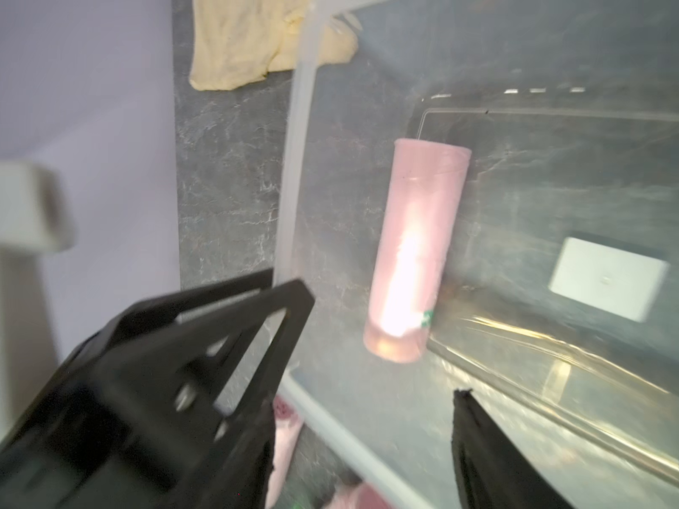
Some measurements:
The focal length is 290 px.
Kindly provide the distance between the spot at <262, 254> and the spot at <470, 429>. Measure in millimeters. Digits only.
=> 270
What's the depth to the spot at <141, 261>, in millimeters? Digits only.
=> 468
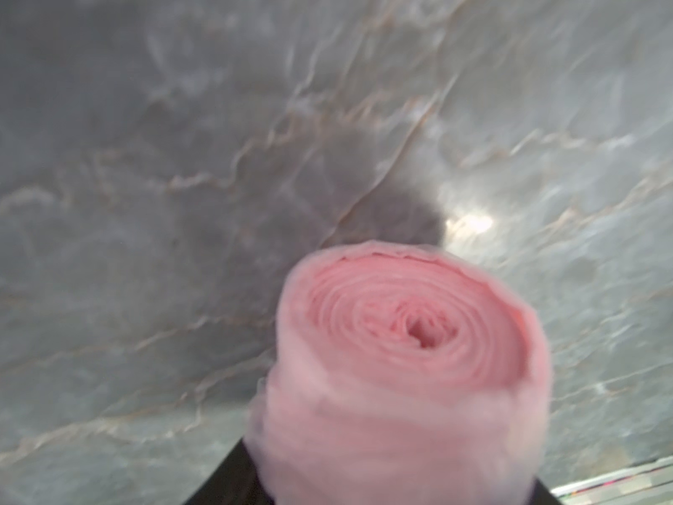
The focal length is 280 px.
Kindly provide the distance between the spot at <565, 142> and the spot at <374, 188>. Measure in millimeters. Digits only.
=> 50
What's the depth to the spot at <321, 112>, in millimeters? Digits only.
=> 61
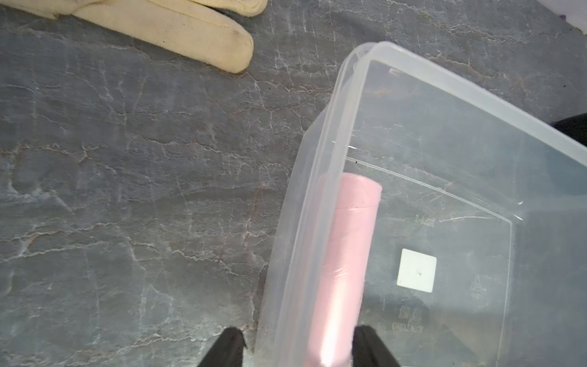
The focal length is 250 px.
Kindly provide the distance between the spot at <111, 102> and the spot at <24, 83>. Measure in millimeters. Digits only.
=> 44
What's the depth to the spot at <24, 83>, in millimeters? Digits only.
=> 148
